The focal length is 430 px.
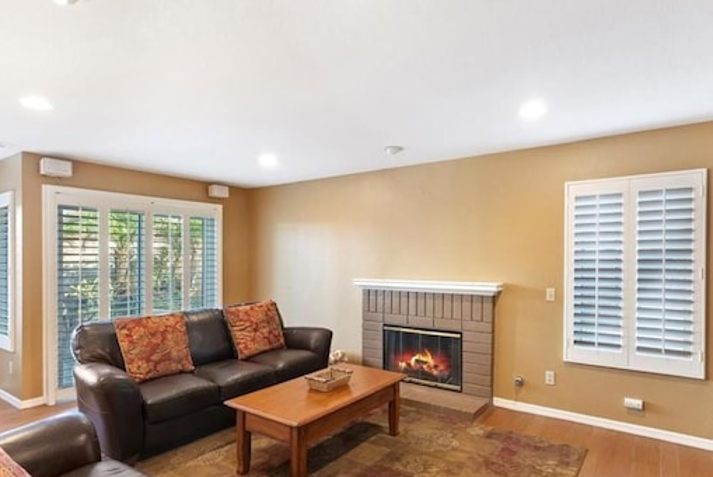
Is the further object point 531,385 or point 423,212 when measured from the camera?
point 423,212

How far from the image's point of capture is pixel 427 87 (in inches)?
104

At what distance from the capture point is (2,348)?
454 centimetres

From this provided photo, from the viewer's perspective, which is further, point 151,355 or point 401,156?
point 401,156

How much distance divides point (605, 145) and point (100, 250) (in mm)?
5062

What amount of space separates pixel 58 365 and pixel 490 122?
4.70 meters

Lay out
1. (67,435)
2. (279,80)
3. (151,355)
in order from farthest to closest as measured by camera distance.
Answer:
(151,355)
(279,80)
(67,435)

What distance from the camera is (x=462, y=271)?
14.2ft

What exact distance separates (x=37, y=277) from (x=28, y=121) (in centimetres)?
171

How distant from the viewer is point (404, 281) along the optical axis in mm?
4645

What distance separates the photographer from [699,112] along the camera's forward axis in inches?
116

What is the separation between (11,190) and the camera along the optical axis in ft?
14.6

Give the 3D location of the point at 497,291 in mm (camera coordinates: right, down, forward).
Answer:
(1336, 497, 3990)

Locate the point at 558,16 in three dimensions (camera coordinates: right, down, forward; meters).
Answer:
(0.86, -0.94, 1.84)

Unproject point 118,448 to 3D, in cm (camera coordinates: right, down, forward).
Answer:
(-157, 139, 290)

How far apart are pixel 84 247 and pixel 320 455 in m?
3.38

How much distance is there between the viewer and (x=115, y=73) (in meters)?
2.52

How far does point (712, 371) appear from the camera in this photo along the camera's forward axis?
9.99 feet

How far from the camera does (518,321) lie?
3.92m

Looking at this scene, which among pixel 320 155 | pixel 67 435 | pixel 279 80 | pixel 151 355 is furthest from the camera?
pixel 320 155

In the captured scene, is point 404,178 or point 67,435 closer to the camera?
point 67,435

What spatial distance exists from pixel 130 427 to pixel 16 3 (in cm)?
247

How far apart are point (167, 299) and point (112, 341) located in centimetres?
195
